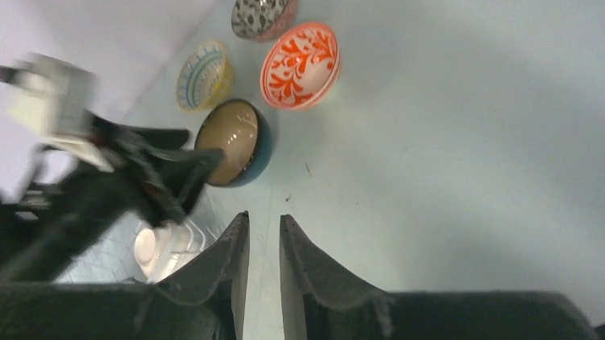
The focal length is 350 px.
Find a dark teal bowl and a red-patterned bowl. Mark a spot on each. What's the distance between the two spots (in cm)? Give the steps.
Dark teal bowl: pixel (235, 130), depth ≈ 48.9 cm
Red-patterned bowl: pixel (303, 63), depth ≈ 46.7 cm
Gap across the image ≈ 12.8 cm
Depth gap = 48.9 - 46.7 = 2.2 cm
Total distance = √(gap across the image² + depth gap²) = √(12.8² + 2.2²) = 13.0 cm
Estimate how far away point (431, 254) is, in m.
0.33
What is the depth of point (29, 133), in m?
0.75
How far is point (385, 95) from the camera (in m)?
0.40
